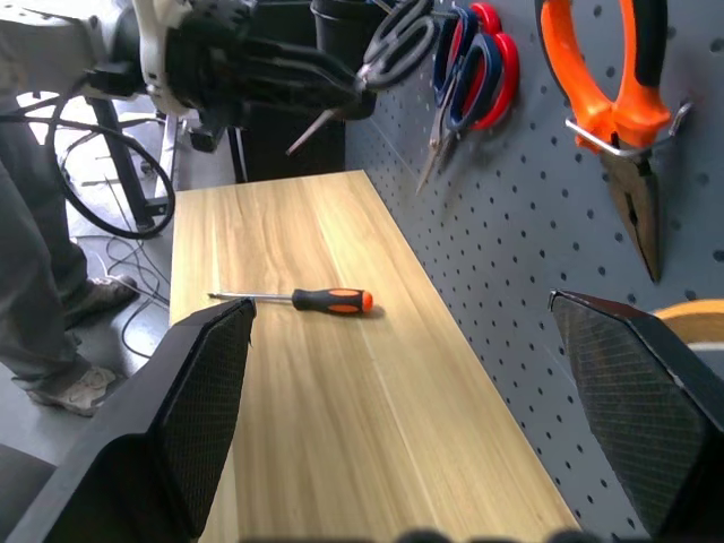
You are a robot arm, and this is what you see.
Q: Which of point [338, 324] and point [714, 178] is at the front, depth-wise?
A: Point [714, 178].
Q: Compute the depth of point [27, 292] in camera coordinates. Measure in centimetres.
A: 89.4 centimeters.
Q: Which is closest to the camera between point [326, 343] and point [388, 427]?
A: Point [388, 427].
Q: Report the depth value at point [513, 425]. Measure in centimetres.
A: 37.4 centimeters.
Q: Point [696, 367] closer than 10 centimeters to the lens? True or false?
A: True.
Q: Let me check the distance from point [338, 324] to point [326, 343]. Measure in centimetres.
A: 2.8 centimeters.
